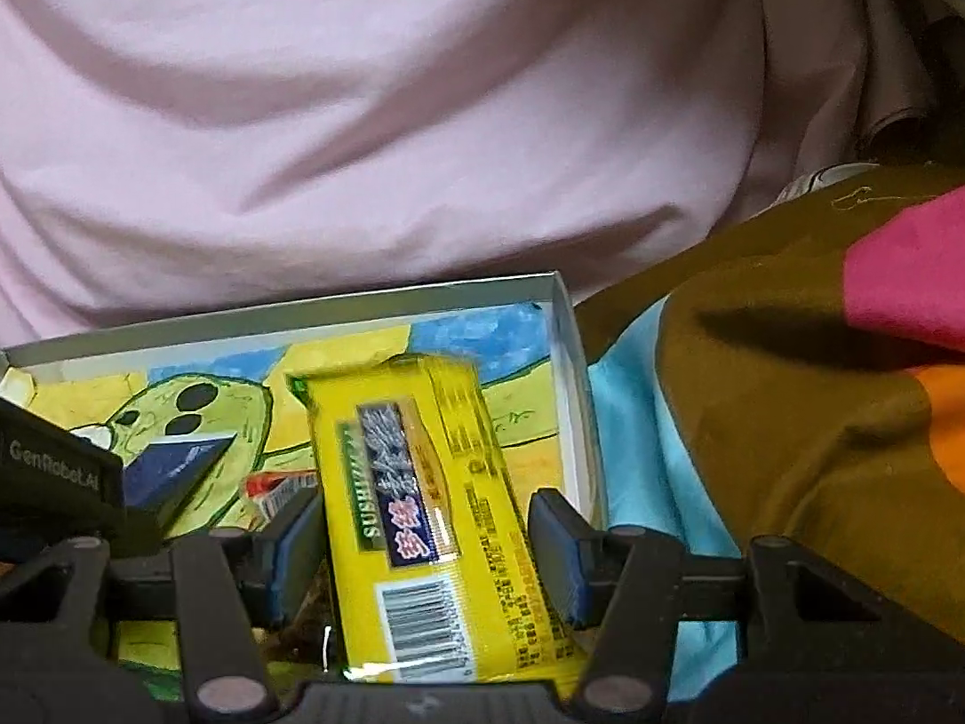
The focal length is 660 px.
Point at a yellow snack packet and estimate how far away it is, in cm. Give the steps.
Position in the image: (433, 567)
Edge pixels: (330, 554), (519, 517)
Size in the image = √((519 - 330)² + (554 - 517)²) = 193 px
Real size ≈ 4.0 cm
Distance from the camera = focal length · real size / size in the image = 660 · 4.0 / 193 = 13.7 cm
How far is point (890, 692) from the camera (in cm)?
4.7
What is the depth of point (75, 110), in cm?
36.1
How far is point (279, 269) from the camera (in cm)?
33.9
